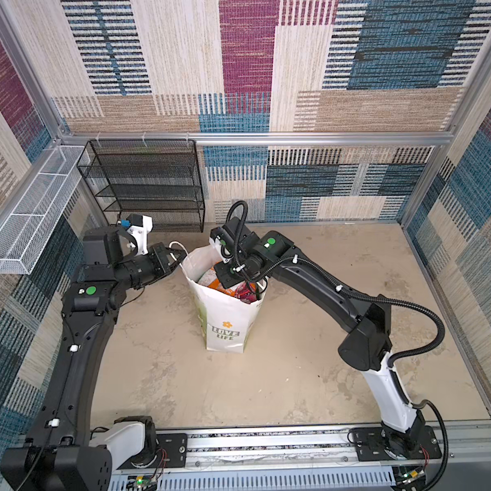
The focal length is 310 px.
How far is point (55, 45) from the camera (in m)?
0.776
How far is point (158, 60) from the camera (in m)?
0.807
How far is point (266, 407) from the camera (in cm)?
81.8
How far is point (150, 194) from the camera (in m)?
1.165
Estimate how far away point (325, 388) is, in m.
0.841
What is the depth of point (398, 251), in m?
1.161
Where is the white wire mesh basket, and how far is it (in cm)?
(17, 247), 71.1 cm
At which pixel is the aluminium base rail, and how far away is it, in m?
(318, 458), 0.741 m
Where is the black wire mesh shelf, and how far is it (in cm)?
(124, 179), 110.6 cm
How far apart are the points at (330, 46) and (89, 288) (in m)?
0.810
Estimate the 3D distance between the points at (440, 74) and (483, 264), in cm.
54.4
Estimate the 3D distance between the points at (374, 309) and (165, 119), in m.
0.789
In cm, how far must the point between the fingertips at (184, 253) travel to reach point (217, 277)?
9.9
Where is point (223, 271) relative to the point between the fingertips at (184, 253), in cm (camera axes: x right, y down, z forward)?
8.7, 4.3, 2.9
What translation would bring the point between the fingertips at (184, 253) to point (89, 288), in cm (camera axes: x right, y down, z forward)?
-11.1, 5.8, -21.9
